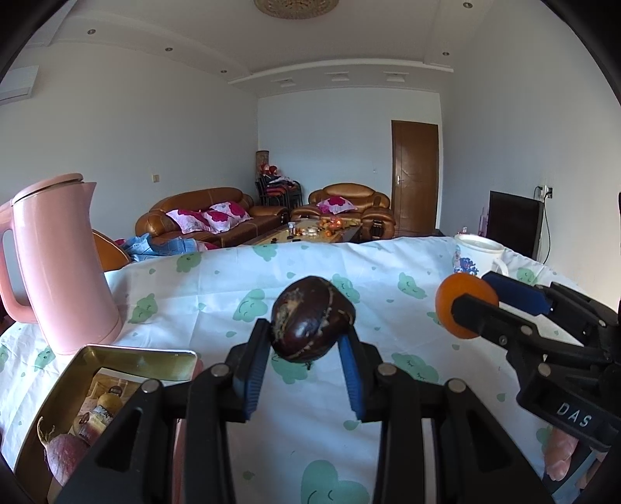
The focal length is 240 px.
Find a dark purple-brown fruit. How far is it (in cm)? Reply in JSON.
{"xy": [311, 314], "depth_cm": 10.0}
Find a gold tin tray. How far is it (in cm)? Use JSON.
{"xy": [175, 361], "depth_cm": 17.8}
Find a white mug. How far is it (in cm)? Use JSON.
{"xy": [477, 256], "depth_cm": 30.6}
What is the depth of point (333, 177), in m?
4.115
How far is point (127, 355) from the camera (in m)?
0.170
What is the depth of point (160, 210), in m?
2.230
